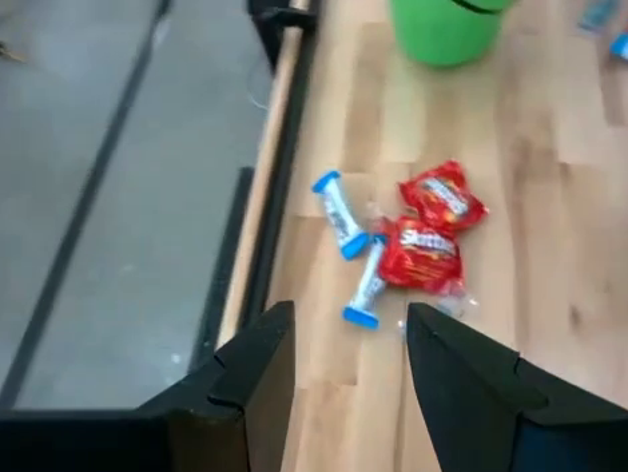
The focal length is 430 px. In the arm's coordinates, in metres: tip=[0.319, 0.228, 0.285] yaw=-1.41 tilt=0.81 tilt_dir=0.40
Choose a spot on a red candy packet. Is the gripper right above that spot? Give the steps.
Red candy packet: pixel (436, 193)
Going straight down, the gripper lands at: (412, 408)
Gap right in the picture ≈ 0.042 m
Gap up in the picture ≈ 0.193 m
Picture right, in the arm's axes = (cos(yaw), sin(yaw)) = (cos(-1.41), sin(-1.41)) = (0.160, -0.987)
Picture up, in the arm's axes = (-sin(yaw), cos(yaw)) = (0.987, 0.160)
Move = gap right * picture right + gap up * picture up = 0.042 * (0.160, -0.987) + 0.193 * (0.987, 0.160) = (0.197, -0.011) m
Goal = tip + move = (0.319, 0.228) + (0.197, -0.011) = (0.516, 0.217) m
Length of the move = sqrt(0.197^2 + (-0.011)^2) = 0.197 m
Lined up (within 0.02 m)? 0.197 >= 0.02, so no
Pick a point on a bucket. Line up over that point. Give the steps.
Bucket: pixel (448, 28)
Going straight down, the gripper lands at: (412, 408)
Gap right in the picture ≈ 0.072 m
Gap up in the picture ≈ 0.341 m
Picture right, in the arm's axes = (cos(yaw), sin(yaw)) = (cos(-1.41), sin(-1.41)) = (0.160, -0.987)
Picture up, in the arm's axes = (-sin(yaw), cos(yaw)) = (0.987, 0.160)
Move = gap right * picture right + gap up * picture up = 0.072 * (0.160, -0.987) + 0.341 * (0.987, 0.160) = (0.348, -0.017) m
Goal = tip + move = (0.319, 0.228) + (0.348, -0.017) = (0.667, 0.211) m
Length of the move = sqrt(0.348^2 + (-0.017)^2) = 0.348 m
Already lined up (within 0.02 m)? 0.348 >= 0.02, so no
